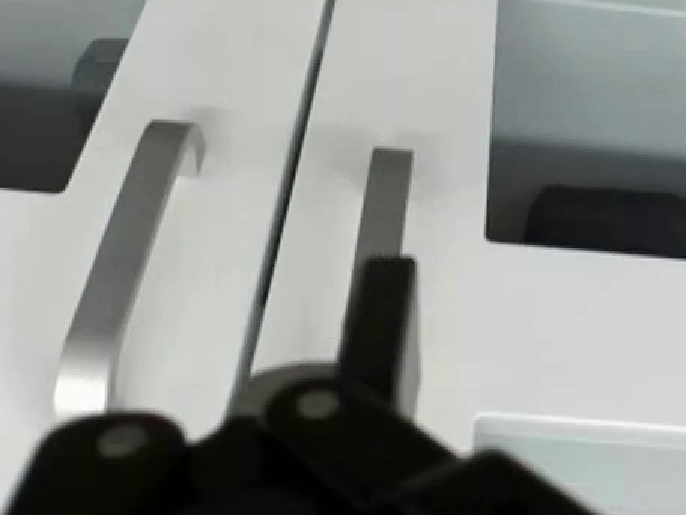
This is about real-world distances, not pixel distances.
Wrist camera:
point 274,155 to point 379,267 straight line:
224mm
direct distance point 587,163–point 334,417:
497mm
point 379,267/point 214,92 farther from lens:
point 214,92
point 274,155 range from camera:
370mm
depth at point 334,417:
115mm
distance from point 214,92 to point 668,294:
170mm
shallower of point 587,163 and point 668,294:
point 668,294
